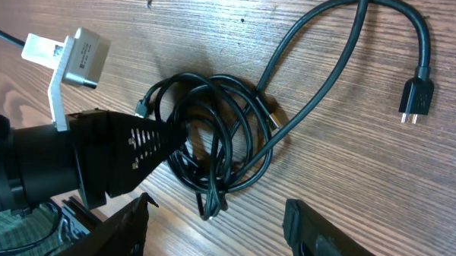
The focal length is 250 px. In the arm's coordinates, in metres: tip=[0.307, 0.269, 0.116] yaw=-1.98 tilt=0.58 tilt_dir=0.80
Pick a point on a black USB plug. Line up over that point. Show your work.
Black USB plug: pixel (418, 86)
Spot straight below the gripper: (301, 133)
Offset right in the picture ~ 0.068 m
Offset up in the picture ~ 0.042 m
Picture right, in the arm's axes = (cos(yaw), sin(yaw)) = (cos(-1.98), sin(-1.98)) = (-0.398, -0.917)
Picture up, in the arm's axes = (-sin(yaw), cos(yaw)) = (0.917, -0.398)
Move = offset right * picture right + offset up * picture up = 0.068 * (-0.398, -0.917) + 0.042 * (0.917, -0.398) = (0.011, -0.079) m
Goal = tip + move = (0.307, 0.269) + (0.011, -0.079) = (0.318, 0.190) m
Distance to move = sqrt(0.011**2 + (-0.079)**2) = 0.080 m
Lined up already (within 0.02 m)? 0.080 >= 0.02, so no
